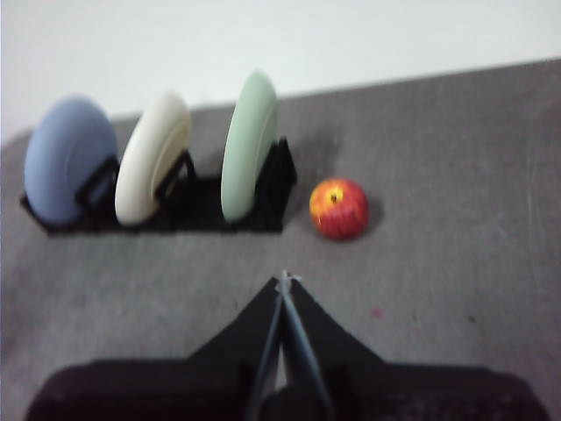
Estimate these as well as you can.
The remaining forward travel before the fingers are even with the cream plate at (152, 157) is 0.357m.
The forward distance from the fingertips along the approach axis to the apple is 0.306m.
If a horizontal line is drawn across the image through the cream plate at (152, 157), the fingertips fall below it.
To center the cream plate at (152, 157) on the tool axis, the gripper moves 0.164m to the left and 0.043m down.
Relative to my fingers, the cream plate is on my left.
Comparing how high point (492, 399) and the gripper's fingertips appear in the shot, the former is lower.
